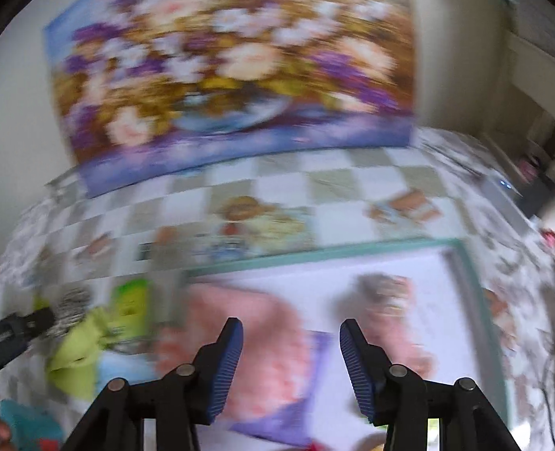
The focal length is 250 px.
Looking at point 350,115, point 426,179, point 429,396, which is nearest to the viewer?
point 429,396

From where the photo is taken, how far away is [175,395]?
5.6 cm

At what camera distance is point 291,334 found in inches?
7.40

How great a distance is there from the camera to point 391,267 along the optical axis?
0.750 feet

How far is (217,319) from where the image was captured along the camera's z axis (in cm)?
19.9

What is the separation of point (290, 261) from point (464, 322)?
194 mm

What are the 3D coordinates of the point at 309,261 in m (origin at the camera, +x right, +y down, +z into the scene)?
(0.030, 0.034, 0.225)

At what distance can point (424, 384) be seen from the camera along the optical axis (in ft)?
0.183

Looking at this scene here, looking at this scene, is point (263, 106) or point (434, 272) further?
point (263, 106)

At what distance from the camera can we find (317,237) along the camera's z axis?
262mm

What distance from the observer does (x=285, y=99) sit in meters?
0.313

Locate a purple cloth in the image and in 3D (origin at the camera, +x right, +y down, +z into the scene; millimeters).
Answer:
(296, 409), at (14, 141, 149)

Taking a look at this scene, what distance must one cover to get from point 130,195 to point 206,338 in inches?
11.68

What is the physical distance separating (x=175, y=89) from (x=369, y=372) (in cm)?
38.1

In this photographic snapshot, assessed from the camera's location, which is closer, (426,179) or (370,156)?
(426,179)

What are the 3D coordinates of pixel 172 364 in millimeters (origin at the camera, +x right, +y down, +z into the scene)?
(-89, 111, 163)

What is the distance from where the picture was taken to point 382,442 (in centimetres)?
12.8

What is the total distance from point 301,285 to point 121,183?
364 millimetres

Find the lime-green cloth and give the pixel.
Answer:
[78,353]
